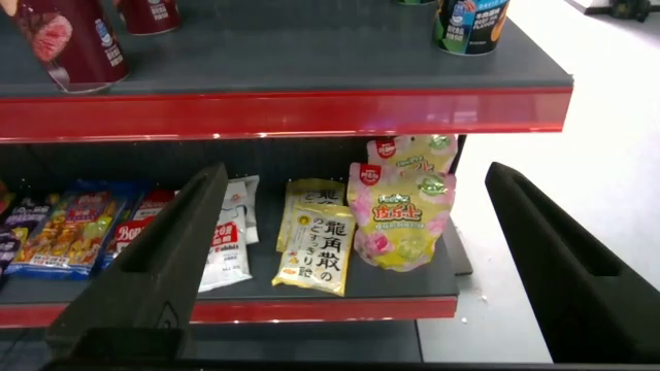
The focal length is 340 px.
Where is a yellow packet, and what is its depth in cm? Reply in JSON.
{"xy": [317, 247], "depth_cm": 65.0}
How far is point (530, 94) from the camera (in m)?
0.303
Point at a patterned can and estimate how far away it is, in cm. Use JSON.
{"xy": [469, 24], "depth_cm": 31.4}
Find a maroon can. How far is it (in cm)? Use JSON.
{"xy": [67, 41], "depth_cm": 27.7}
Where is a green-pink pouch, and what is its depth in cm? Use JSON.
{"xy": [405, 206], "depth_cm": 56.0}
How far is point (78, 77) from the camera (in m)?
0.297
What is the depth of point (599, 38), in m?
2.431
